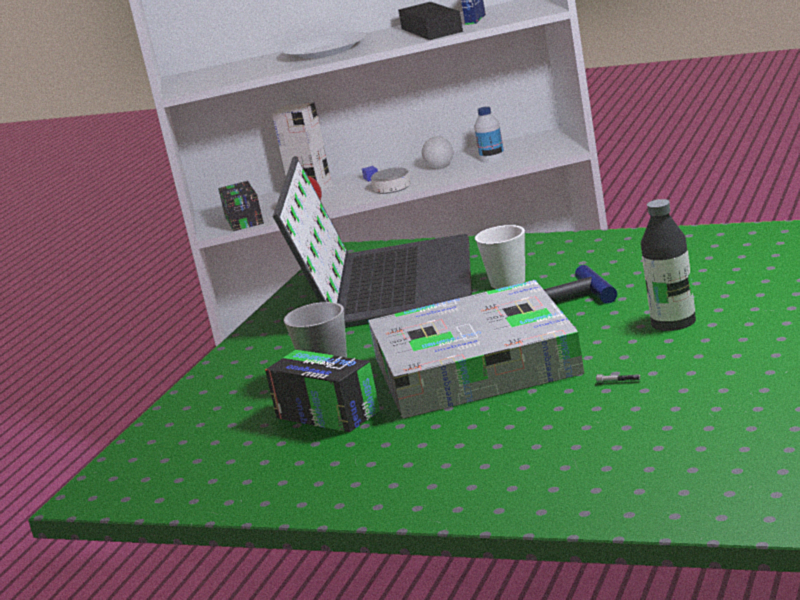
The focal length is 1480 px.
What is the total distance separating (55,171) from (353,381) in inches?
202.27

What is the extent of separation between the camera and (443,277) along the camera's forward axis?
2.372m

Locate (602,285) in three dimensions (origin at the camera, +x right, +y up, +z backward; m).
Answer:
(0.297, 0.021, -2.177)

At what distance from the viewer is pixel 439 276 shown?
238.0cm

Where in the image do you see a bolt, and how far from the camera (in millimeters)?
[603,379], 1925 millimeters

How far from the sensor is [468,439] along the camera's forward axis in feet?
6.084

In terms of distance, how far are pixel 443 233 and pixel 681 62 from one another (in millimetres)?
3304

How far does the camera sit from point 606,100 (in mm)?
6148

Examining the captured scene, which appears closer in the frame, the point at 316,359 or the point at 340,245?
the point at 316,359

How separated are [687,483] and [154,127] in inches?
232.24

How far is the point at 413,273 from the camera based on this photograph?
95.09 inches

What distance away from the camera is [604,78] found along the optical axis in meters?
6.498

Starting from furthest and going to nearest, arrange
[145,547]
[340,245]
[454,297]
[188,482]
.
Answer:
[145,547] > [340,245] > [454,297] > [188,482]

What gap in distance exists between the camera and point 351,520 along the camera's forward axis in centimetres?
171.8

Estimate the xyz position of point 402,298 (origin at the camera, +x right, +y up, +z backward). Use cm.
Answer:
(0.4, 0.2, -231.7)

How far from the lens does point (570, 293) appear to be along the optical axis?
220.4 cm

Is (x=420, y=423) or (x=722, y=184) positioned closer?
(x=420, y=423)

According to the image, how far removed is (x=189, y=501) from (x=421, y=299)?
602 mm
